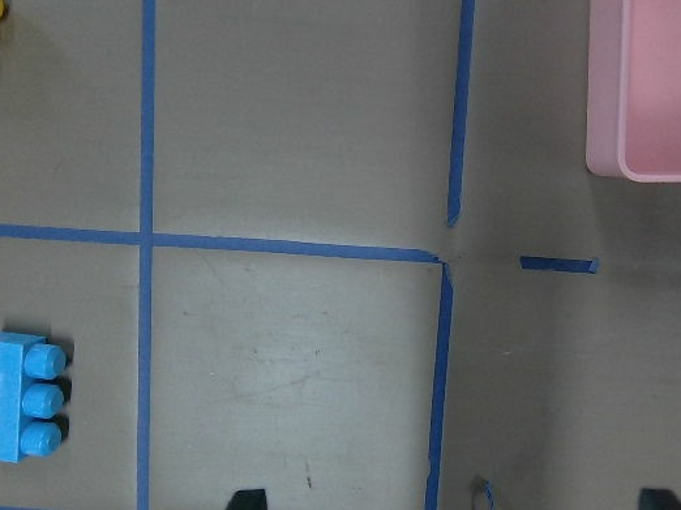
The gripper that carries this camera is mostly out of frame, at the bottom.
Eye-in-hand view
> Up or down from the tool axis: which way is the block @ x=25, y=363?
down
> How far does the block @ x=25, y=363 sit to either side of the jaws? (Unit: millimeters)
left 310 millimeters
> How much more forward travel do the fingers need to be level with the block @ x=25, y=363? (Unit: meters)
0.298 meters
